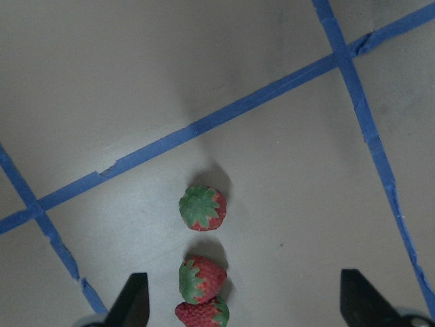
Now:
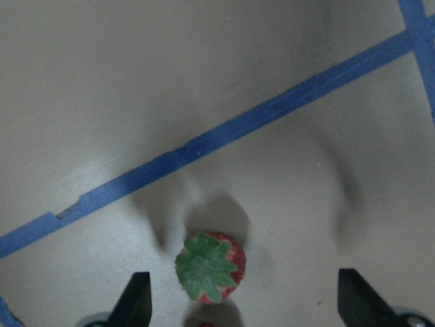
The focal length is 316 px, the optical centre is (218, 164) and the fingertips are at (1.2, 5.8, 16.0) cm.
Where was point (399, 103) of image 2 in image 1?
[331, 102]
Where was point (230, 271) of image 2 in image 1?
[215, 207]
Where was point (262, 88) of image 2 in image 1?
[238, 90]
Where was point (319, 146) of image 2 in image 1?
[277, 130]
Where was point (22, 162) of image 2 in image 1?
[79, 136]
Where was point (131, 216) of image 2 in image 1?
[150, 175]
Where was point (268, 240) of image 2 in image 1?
[244, 196]
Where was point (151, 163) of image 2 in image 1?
[165, 138]
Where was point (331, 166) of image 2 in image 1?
[286, 144]
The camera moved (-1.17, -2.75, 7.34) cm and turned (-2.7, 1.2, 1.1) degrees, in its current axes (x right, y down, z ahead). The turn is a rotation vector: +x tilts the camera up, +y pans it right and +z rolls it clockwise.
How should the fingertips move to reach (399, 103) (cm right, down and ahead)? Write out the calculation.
In image 1: (331, 102)
Lens distortion: small
Without the rotation = (331, 102) rotated by (2.7, -1.2, -1.1) degrees = (323, 85)
Parallax in x = 323 - 399 = -76 px
Pixels from centre = 323 - 218 = 105 px
Depth = (focal length * move right - pixels from centre * move ahead) / parallax = (316 * (-1.17) - 105 * 7.34) / (-76) = (-369.72 - 770.7) / (-76) = -1140.42 / (-76) = 15.0 cm
Right of the camera = (x - centre x) * depth / focal length = (399 - 218) * 15.0 / 316 = 8.6 cm
Down from the camera = (y - centre y) * depth / focal length = (103 - 164) * 15.0 / 316 = -2.9 cm
Offset = (right, down, depth) - fingertips = (8.6, -2.9, 15.0) - (1.2, 5.8, 16.0) = (7.4, -8.7, -1.0) cm
Between the fingers? no
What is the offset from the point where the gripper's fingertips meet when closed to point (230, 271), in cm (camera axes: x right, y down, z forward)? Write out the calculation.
In image 1: (215, 207)
Lens distortion: small
Without the rotation = (215, 207) rotated by (2.7, -1.2, -1.1) degrees = (209, 192)
Parallax in y = 192 - 271 = -79 px
Pixels from centre = 192 - 164 = 28 px
Depth = (focal length * move down - pixels from centre * move ahead) / parallax = (316 * (-2.75) - 28 * 7.34) / (-79) = (-869 - 205.52) / (-79) = -1074.52 / (-79) = 13.6 cm
Right of the camera = (x - centre x) * depth / focal length = (230 - 218) * 13.6 / 316 = 0.5 cm
Down from the camera = (y - centre y) * depth / focal length = (271 - 164) * 13.6 / 316 = 4.6 cm
Offset = (right, down, depth) - fingertips = (0.5, 4.6, 13.6) - (1.2, 5.8, 16.0) = (-0.7, -1.2, -2.4) cm
Between the fingers? maybe
